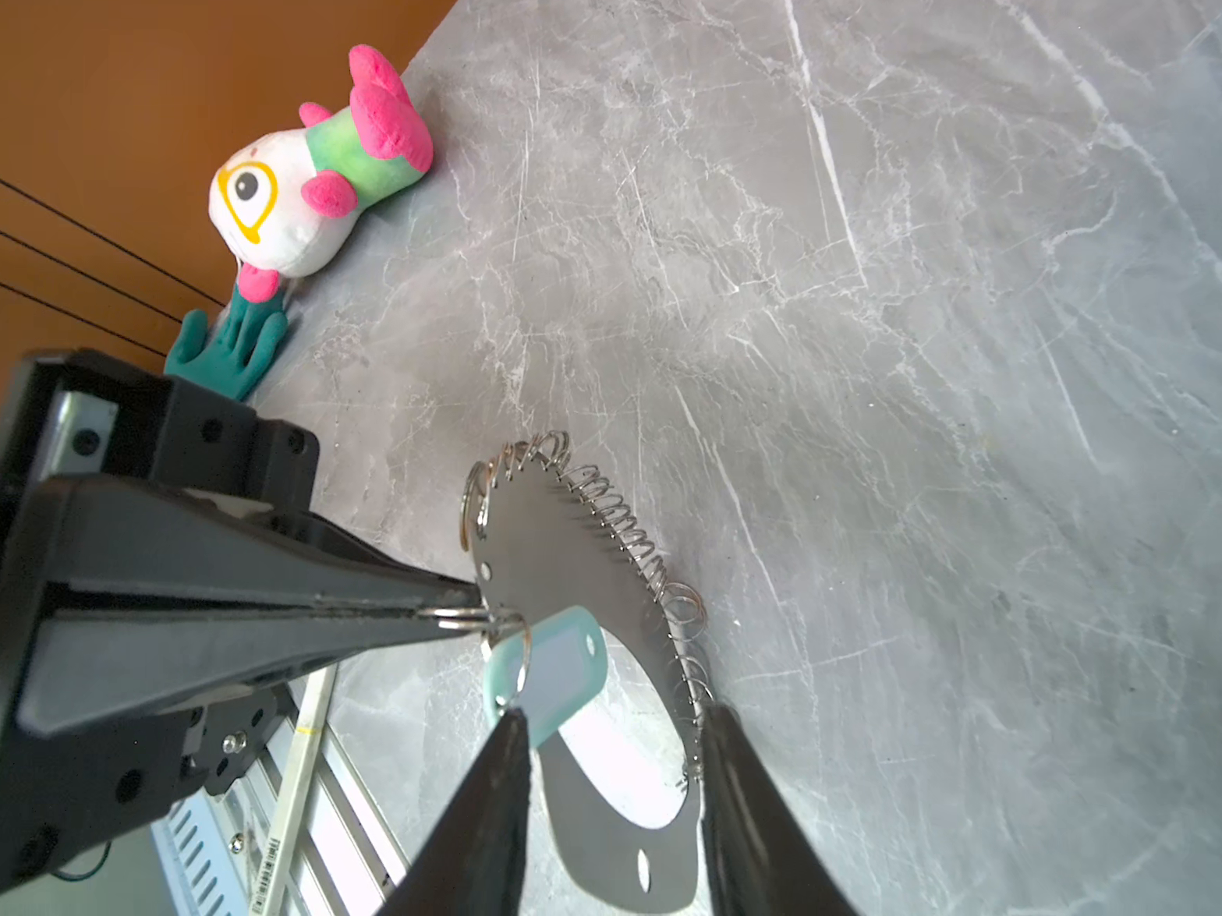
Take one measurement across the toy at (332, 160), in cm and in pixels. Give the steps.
Real size ≈ 17.7 cm
Edge pixels: (232, 251), (407, 94)
Size in pixels = √((407 - 232)² + (251 - 94)²) = 235 px
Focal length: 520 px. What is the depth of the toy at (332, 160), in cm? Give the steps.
Depth = focal length × real size / size in pixels = 520 × 17.7 / 235 = 39.2 cm
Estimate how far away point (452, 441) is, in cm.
35.4
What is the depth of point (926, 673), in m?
0.224
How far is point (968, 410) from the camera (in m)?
0.249
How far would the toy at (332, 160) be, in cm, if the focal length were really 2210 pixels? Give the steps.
Depth = focal length × real size / size in pixels = 2210 × 17.7 / 235 = 166.5 cm
